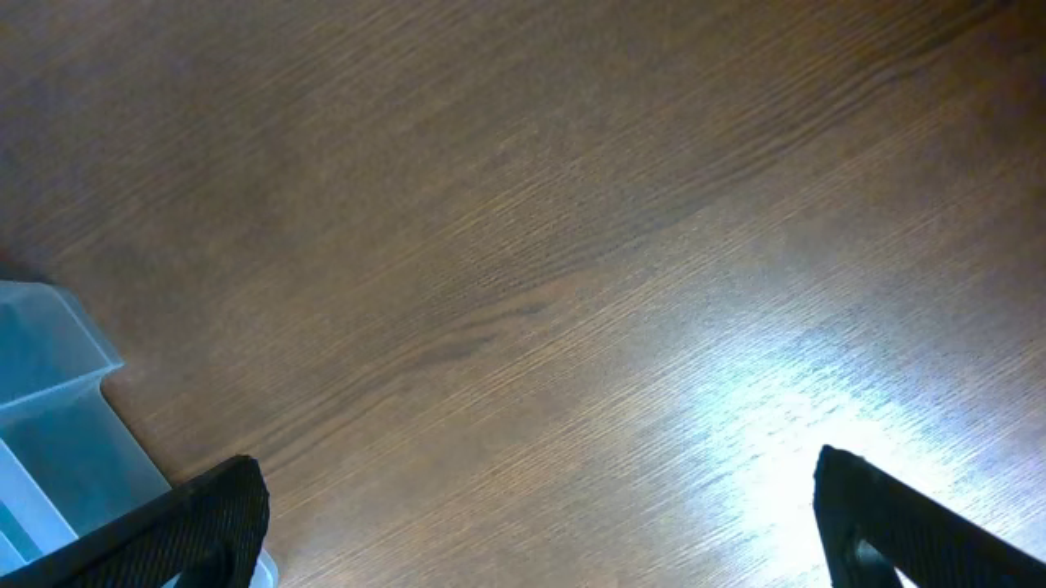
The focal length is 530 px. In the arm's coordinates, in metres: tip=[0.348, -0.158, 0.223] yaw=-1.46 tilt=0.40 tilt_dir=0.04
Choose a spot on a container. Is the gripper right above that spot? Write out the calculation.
Container: pixel (82, 476)
Going straight down, the gripper lands at: (508, 336)
Gap right in the picture: about -0.233 m
Gap up in the picture: about -0.074 m
Picture right, in the arm's axes = (cos(yaw), sin(yaw)) = (cos(-1.46), sin(-1.46)) = (0.111, -0.994)
Picture up, in the arm's axes = (-sin(yaw), cos(yaw)) = (0.994, 0.111)
Move = gap right * picture right + gap up * picture up = -0.233 * (0.111, -0.994) + (-0.074) * (0.994, 0.111) = (-0.099, 0.223) m
Goal = tip + move = (0.348, -0.158) + (-0.099, 0.223) = (0.249, 0.065) m
Length of the move = sqrt((-0.099)^2 + 0.223^2) = 0.244 m
Lined up (within 0.02 m)? 0.244 >= 0.02, so no
